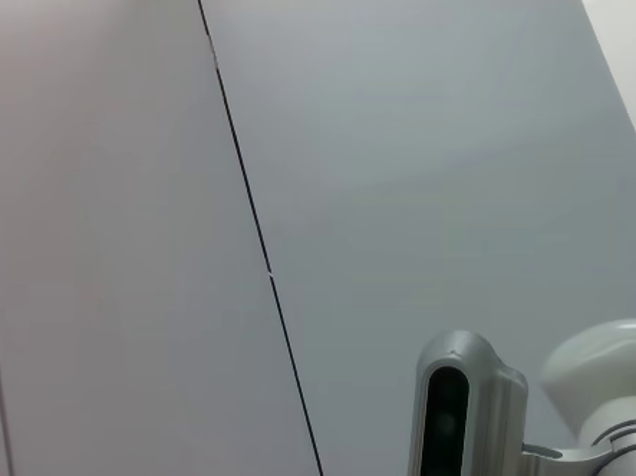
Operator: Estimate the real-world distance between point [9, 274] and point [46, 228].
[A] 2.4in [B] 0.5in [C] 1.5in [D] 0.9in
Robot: A
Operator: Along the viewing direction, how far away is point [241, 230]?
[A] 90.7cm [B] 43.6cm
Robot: A
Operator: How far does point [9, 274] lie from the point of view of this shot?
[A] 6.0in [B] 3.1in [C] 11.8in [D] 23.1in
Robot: D
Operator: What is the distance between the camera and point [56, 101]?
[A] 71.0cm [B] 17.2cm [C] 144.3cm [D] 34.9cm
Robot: A
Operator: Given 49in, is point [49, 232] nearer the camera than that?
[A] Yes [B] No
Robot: A
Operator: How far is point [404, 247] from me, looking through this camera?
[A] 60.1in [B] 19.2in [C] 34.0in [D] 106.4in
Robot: C
